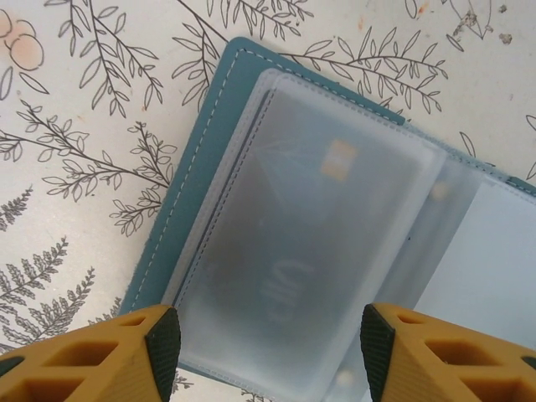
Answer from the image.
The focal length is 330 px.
distance camera the credit card at pixel column 301, row 243
Report lengths in inches. A rough figure will do. Answer: Depth: 4 in.
How far does the hand need to go straight ahead to be even with the card holder at pixel column 209, row 141? Report lengths in inches. A rough figure will do. Answer: The card holder at pixel column 209, row 141: 1 in.
For this frame, decide whether the end effector is aligned with the card holder at pixel column 209, row 141 to within 0.8 in. Reply YES or NO. Answer: NO.
